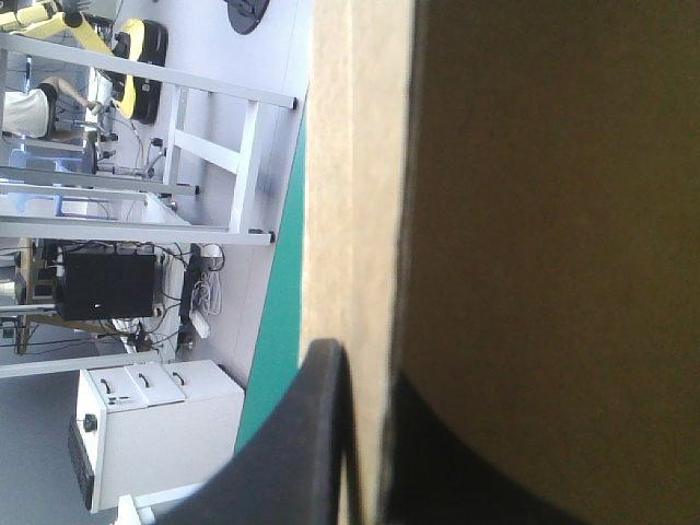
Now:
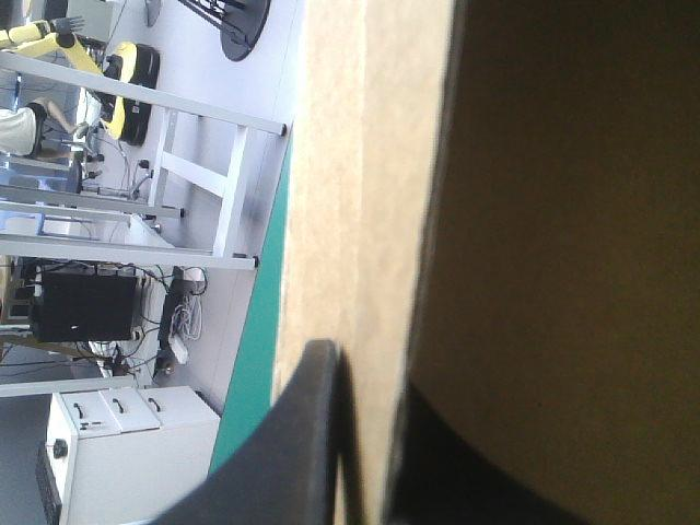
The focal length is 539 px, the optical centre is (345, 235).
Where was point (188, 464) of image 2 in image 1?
[214, 434]
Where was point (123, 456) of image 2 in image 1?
[151, 428]
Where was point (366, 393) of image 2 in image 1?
moved
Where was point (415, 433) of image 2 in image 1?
on the gripper
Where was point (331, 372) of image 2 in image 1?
on the gripper
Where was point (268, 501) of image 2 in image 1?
on the gripper
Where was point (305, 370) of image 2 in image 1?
on the gripper
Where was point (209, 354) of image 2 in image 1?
[229, 329]
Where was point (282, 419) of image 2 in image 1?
on the gripper
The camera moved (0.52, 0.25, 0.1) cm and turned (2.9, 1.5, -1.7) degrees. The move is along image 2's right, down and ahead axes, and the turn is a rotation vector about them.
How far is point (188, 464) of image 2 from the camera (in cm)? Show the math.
In image 1: (214, 434)
Lens distortion: small
Without the rotation = (214, 434) rotated by (-2.9, -1.5, 1.7) degrees = (190, 463)
Parallax in x = 190 - 188 = 2 px, too small to triangulate
Estimated depth ≈ 189.9 cm
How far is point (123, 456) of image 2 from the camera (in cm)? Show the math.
In image 1: (151, 428)
Lens distortion: small
Without the rotation = (151, 428) rotated by (-2.9, -1.5, 1.7) degrees = (125, 455)
Parallax in x = 125 - 123 = 2 px, too small to triangulate
Estimated depth ≈ 176.2 cm
